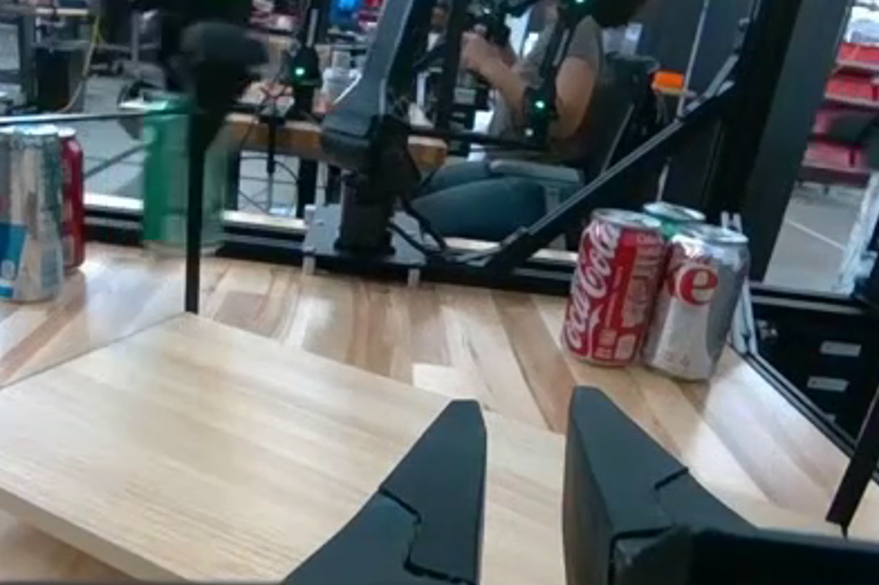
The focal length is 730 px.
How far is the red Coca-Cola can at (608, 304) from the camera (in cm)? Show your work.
True size ≈ 13.0 cm
Opposite edges: (594, 362), (632, 212)
Size in pixels = √((632 − 594)² + (362 − 212)²) = 155 px
Depth = focal length × true size ÷ size in pixels = 730 × 13.0 ÷ 155 = 61.2 cm
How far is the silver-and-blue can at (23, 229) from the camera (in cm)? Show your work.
True size ≈ 13.9 cm
Opposite edges: (23, 126), (23, 301)
Size in pixels = 301 − 126 = 175 px
Depth = focal length × true size ÷ size in pixels = 730 × 13.9 ÷ 175 = 58.0 cm
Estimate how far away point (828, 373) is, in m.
0.819
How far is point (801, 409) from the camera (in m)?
0.590
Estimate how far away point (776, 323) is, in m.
0.800
